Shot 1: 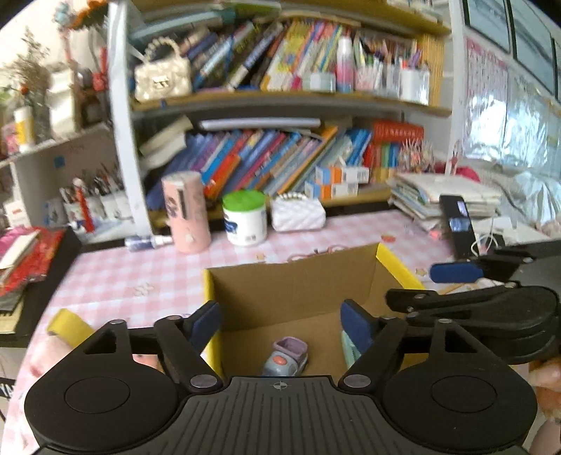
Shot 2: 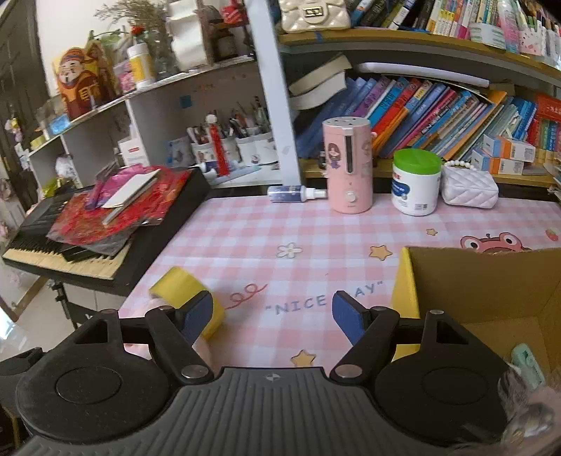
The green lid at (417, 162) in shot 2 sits 15 inches from the camera.
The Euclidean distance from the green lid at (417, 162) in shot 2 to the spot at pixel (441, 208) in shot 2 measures 5 inches.
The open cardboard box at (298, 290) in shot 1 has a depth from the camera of 14 inches.
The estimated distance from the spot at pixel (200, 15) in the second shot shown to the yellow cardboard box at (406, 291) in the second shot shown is 20 inches.
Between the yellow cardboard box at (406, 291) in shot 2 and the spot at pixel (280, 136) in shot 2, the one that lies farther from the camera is the spot at pixel (280, 136) in shot 2.
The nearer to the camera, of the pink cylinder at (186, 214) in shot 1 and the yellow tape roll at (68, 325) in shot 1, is the yellow tape roll.
